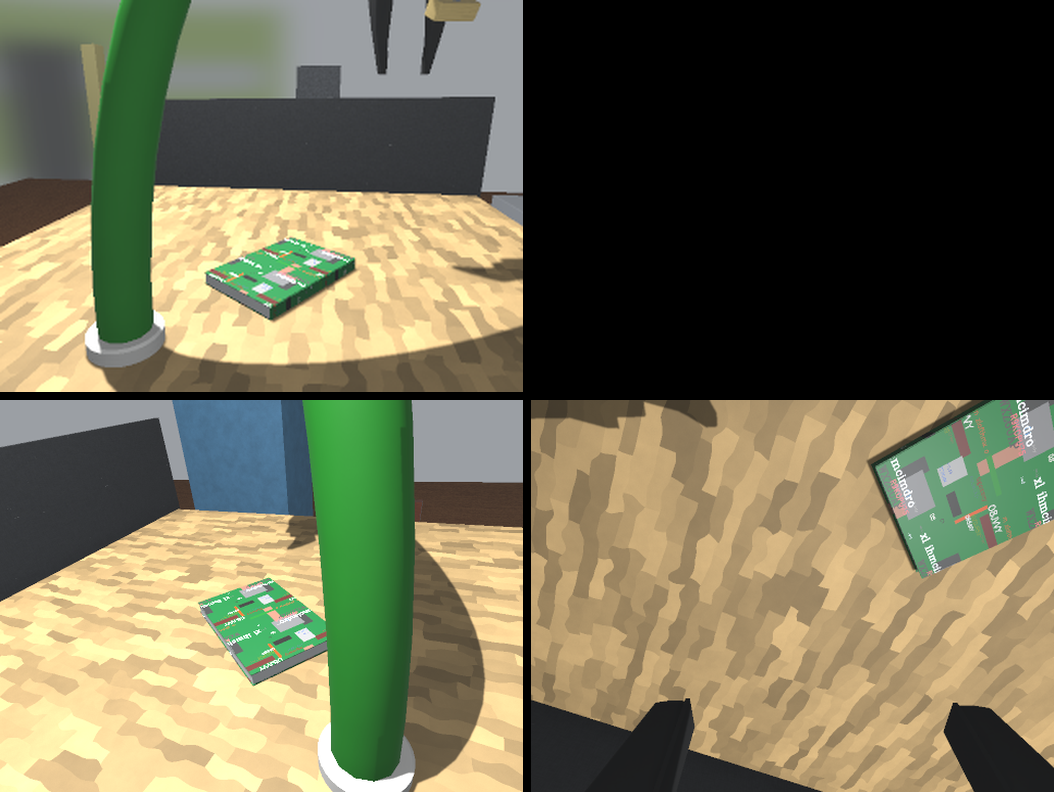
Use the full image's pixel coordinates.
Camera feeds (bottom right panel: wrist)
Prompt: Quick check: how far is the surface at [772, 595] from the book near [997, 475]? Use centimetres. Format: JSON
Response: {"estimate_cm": 27.4}

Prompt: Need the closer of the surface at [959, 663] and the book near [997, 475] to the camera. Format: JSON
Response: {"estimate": "book near [997, 475]"}

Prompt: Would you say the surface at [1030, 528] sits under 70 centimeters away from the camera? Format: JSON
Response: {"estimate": true}

